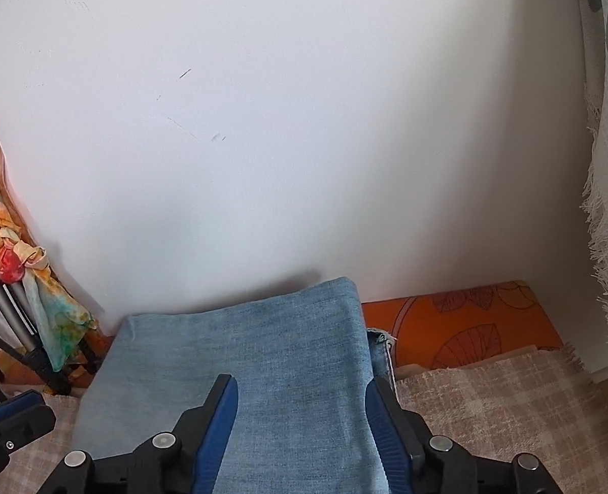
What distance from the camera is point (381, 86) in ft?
0.60

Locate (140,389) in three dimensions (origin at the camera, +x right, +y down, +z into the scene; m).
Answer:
(-0.133, 0.110, 0.207)

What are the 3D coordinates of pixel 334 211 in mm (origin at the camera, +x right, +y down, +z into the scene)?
(23, -27, 236)

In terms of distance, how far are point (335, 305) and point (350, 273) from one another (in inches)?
2.17

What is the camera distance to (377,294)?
10.99 inches

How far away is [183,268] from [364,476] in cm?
22.2

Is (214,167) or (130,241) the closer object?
(214,167)

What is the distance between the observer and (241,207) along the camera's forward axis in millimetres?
235

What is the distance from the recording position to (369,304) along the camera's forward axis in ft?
0.97

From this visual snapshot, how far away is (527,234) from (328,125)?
0.20 metres

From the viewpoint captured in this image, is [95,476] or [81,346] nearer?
[95,476]

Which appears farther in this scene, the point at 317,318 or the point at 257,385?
the point at 317,318

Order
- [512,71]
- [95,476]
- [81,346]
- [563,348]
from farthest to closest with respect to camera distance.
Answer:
[81,346] → [563,348] → [512,71] → [95,476]

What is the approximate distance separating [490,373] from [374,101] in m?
0.22

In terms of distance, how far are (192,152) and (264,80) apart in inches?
2.83

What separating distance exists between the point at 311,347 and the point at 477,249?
0.558ft

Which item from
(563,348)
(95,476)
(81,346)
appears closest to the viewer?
(95,476)

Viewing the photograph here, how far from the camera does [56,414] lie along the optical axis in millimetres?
232

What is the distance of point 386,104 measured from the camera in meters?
0.19

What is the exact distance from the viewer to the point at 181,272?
27.0cm

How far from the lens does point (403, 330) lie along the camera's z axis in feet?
0.87

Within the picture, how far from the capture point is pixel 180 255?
10.20 inches

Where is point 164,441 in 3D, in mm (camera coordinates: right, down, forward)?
(-37, 49, 63)
